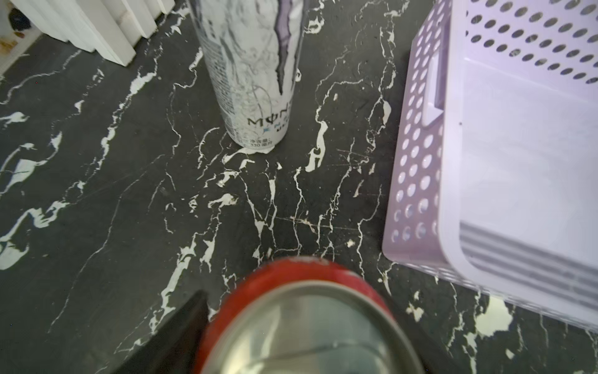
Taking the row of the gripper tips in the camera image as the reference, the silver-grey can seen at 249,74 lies above it.
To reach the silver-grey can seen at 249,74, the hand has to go left.
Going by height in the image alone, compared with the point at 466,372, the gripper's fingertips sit higher.
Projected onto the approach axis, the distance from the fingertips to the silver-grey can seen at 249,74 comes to 2.1 inches.
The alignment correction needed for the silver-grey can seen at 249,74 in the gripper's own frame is 0.8 inches to the left and 3.4 inches up.
